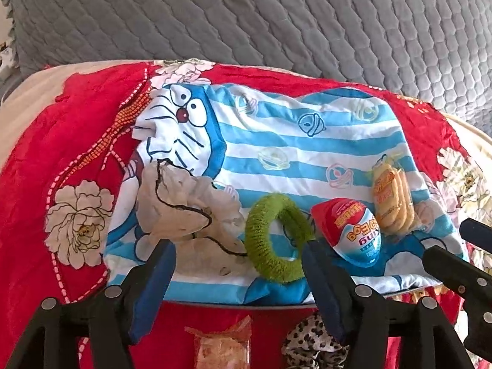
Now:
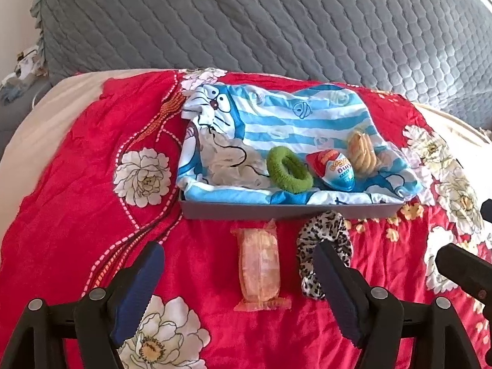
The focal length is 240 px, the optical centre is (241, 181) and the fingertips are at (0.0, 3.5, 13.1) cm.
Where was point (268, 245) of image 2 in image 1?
[234, 363]
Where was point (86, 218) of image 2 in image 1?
[15, 278]
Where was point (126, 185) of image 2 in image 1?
[60, 234]
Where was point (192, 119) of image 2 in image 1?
[140, 144]
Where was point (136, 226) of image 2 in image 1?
[66, 299]
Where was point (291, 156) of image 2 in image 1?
[290, 208]
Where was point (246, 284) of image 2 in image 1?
out of view
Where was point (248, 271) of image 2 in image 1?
out of view
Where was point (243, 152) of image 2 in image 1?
[204, 215]
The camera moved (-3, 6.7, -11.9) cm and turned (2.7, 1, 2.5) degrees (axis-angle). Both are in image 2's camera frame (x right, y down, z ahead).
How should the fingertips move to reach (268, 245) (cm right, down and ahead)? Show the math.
Same point in image 1: (234, 363)
Lens distortion: too large to triangulate
Estimated depth ~ 24.6 cm
Right of the camera ~ 2.9 cm
Down from the camera ~ 6.8 cm
Offset = (right, down, depth) - fingertips = (2.9, 6.8, 24.6) - (0.0, 3.5, 13.1) = (2.9, 3.3, 11.5) cm
If I closed now, would that point be between the fingertips? no
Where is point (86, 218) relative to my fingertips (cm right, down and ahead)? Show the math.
Same point in image 1: (15, 278)
Lens distortion: too large to triangulate
Estimated depth ~ 25.1 cm
Right of the camera ~ -19.2 cm
Down from the camera ~ 4.6 cm
Offset = (right, down, depth) - fingertips = (-19.2, 4.6, 25.1) - (0.0, 3.5, 13.1) = (-19.2, 1.1, 12.0) cm
If I closed now, would that point be between the fingertips? no
